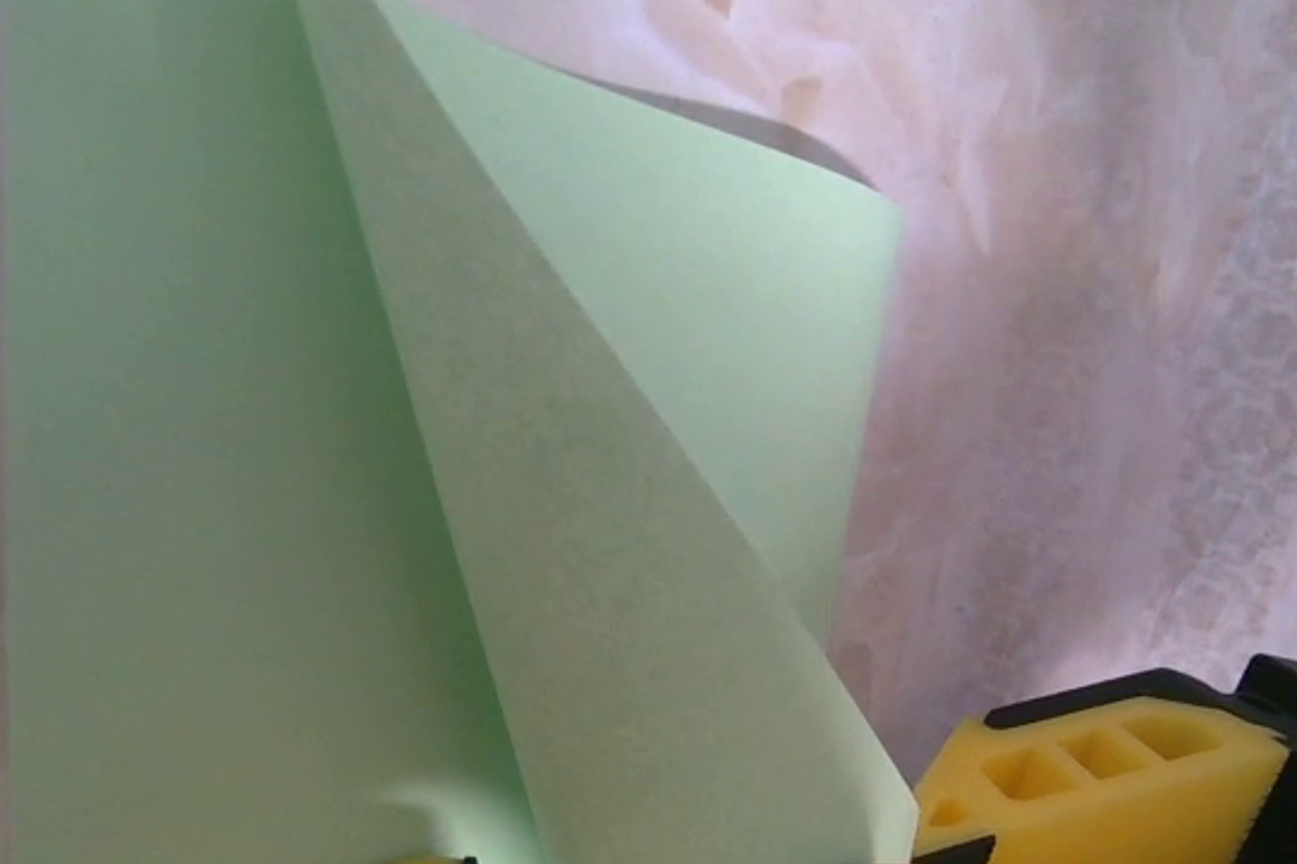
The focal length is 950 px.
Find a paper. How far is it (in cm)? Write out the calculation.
Pixel: (257, 712)
Opposite edges: (10, 646), (441, 519)
Size in the image = √((441 − 10)² + (646 − 519)²) = 449 px
True size ≈ 3.4 cm
Depth = focal length × true size ÷ size in the image = 950 × 3.4 ÷ 449 = 7.2 cm
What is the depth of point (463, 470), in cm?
8.1
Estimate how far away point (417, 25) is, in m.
0.07
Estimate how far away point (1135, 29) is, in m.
0.17
